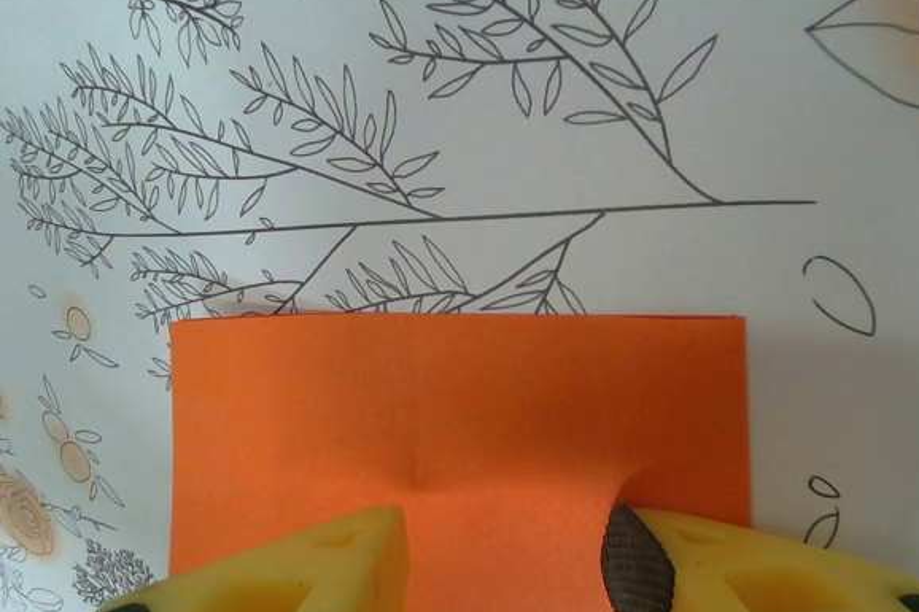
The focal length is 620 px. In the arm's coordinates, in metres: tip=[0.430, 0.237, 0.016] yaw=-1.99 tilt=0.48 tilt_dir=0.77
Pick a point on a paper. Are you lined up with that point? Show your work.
Paper: pixel (821, 56)
Going straight down, the gripper lands at: (525, 524)
Error right in the picture ≈ 0.034 m
Error up in the picture ≈ 0.066 m
Picture right, in the arm's axes = (cos(yaw), sin(yaw)) = (cos(-1.99), sin(-1.99)) = (-0.407, -0.913)
Picture up, in the arm's axes = (-sin(yaw), cos(yaw)) = (0.913, -0.407)
Move = error right * picture right + error up * picture up = 0.034 * (-0.407, -0.913) + 0.066 * (0.913, -0.407) = (0.046, -0.058) m
Target = tip + move = (0.430, 0.237) + (0.046, -0.058) = (0.476, 0.179) m
Distance to move = sqrt(0.046^2 + (-0.058)^2) = 0.074 m
Lined up (within 0.02 m)? 0.074 >= 0.02, so no
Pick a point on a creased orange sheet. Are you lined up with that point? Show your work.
Creased orange sheet: pixel (503, 428)
Going straight down, the gripper lands at: (525, 524)
Error right in the picture ≈ -0.003 m
Error up in the picture ≈ 0.016 m
Picture right, in the arm's axes = (cos(yaw), sin(yaw)) = (cos(-1.99), sin(-1.99)) = (-0.407, -0.913)
Picture up, in the arm's axes = (-sin(yaw), cos(yaw)) = (0.913, -0.407)
Move = error right * picture right + error up * picture up = -0.003 * (-0.407, -0.913) + 0.016 * (0.913, -0.407) = (0.016, -0.004) m
Target = tip + move = (0.430, 0.237) + (0.016, -0.004) = (0.446, 0.233) m
Distance to move = sqrt(0.016^2 + (-0.004)^2) = 0.016 m
Lined up (within 0.02 m)? 0.016 < 0.02, so yes
